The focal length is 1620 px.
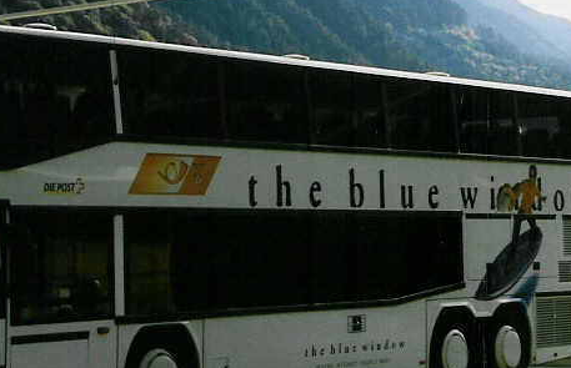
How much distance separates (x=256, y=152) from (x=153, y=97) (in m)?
1.38

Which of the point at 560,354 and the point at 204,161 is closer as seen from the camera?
the point at 204,161

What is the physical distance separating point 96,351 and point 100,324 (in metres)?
0.22

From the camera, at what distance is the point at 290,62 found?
50.1 feet

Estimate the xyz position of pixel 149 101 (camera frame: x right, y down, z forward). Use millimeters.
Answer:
(-1166, -706, 13813)

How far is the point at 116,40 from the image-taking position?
13586 millimetres

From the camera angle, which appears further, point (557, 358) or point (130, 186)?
point (557, 358)

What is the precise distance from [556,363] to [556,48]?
875cm

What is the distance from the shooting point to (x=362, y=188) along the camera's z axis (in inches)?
631

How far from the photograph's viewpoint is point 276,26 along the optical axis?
60.5 ft

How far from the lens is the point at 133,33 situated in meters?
15.4

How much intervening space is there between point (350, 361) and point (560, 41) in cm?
370

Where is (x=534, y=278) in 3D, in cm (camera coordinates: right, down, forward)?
(283, 108, 1864)

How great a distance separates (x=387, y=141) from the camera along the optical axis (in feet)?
54.1

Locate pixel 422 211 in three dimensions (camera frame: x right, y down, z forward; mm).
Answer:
(1416, 283, 16812)

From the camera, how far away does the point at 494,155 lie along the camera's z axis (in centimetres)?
1791

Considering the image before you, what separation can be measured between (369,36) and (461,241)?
257 cm

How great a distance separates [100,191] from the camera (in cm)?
1328

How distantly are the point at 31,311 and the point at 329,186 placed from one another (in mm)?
4015

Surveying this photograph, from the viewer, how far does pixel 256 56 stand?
1500 centimetres
